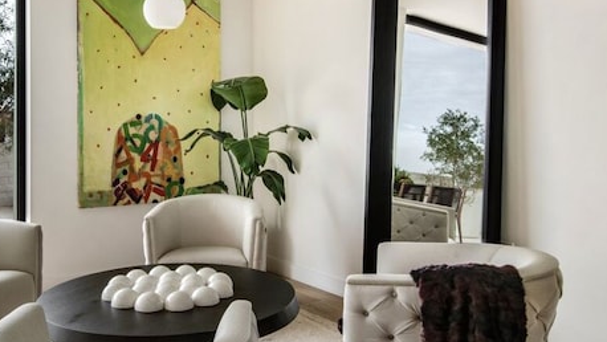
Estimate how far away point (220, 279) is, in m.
2.625
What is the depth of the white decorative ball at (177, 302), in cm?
238.1
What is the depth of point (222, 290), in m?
2.559
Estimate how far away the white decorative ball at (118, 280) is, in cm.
261.1
